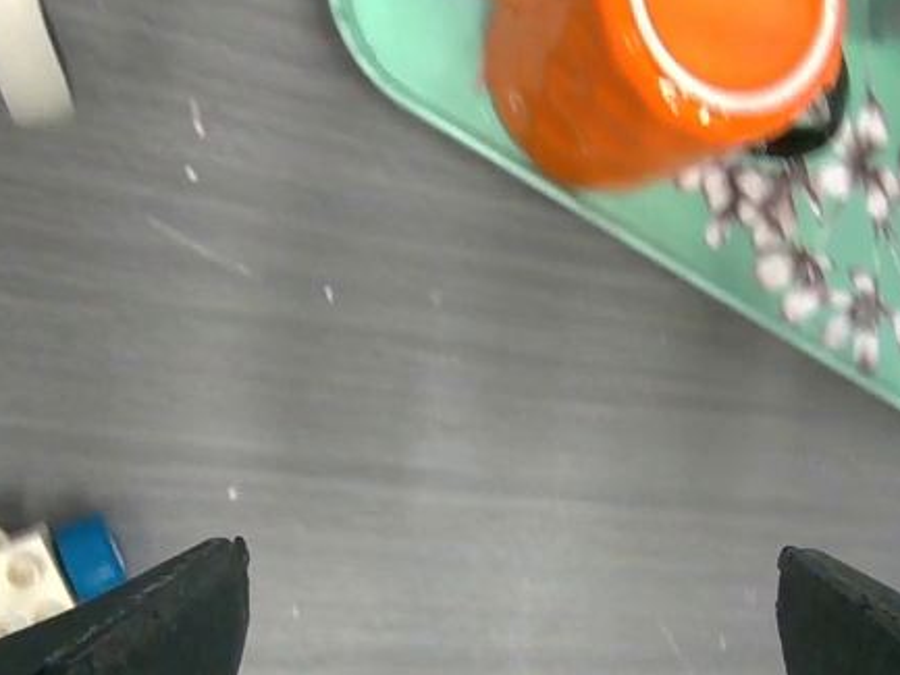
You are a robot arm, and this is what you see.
Prompt: In a 180-degree rotated copy of this photo, is the gripper to the left of the toy brick car?
Response: Yes

Prompt: To set a cup down as far from the handle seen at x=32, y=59 as possible, which side of the image should it go on, left or right?
Response: Right

Prompt: With columns numbered from the left edge, is the column shift that would bring the toy brick car to the centre negative or positive?
Response: Positive

